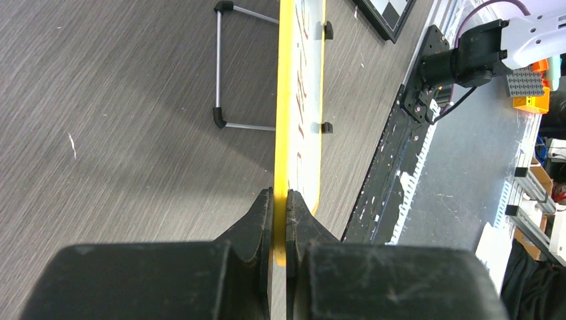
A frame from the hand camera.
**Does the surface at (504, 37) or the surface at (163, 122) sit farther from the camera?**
surface at (504, 37)

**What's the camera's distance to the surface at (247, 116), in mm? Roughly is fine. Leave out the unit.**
374

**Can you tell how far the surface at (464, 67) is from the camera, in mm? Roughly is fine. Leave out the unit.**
469

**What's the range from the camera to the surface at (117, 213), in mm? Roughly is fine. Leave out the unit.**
299

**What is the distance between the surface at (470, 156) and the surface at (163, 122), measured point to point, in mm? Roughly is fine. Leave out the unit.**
666

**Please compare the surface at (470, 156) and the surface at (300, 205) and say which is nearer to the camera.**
surface at (300, 205)

